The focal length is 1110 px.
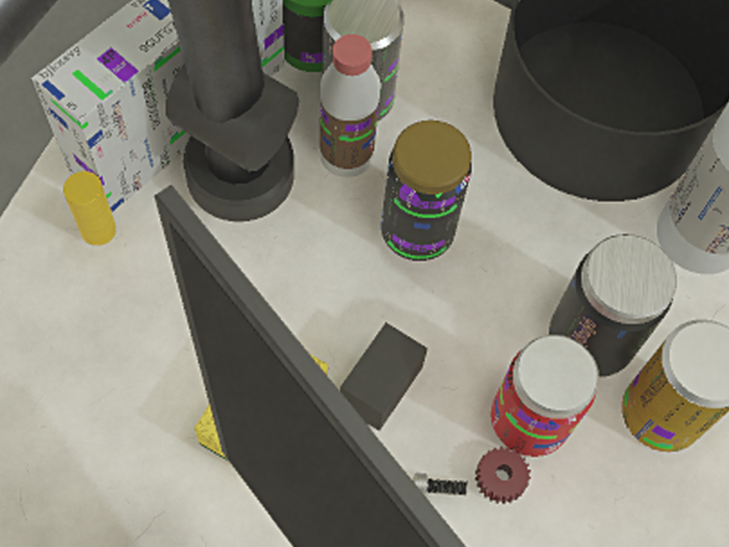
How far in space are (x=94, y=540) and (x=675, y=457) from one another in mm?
454

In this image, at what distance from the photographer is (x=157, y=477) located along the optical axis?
2.816ft

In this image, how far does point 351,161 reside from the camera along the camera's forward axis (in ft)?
3.12

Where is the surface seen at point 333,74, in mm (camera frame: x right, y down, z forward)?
(-24, -155, 863)

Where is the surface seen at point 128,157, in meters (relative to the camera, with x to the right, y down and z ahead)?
(-0.195, -0.096, 0.910)

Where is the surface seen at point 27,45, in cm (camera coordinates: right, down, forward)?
(-56.1, -38.0, 183.0)

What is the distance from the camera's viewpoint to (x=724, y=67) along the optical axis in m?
0.97

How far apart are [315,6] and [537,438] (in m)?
0.40

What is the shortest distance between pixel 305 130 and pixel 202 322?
1.728ft

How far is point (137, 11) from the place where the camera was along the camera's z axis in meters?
0.86

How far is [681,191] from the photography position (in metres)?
0.90

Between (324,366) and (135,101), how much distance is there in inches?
9.98

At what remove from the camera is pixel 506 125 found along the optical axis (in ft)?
3.20

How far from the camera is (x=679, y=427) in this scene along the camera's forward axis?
82.4cm

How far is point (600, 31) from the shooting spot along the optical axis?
1.05 metres

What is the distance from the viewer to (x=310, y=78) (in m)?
1.02
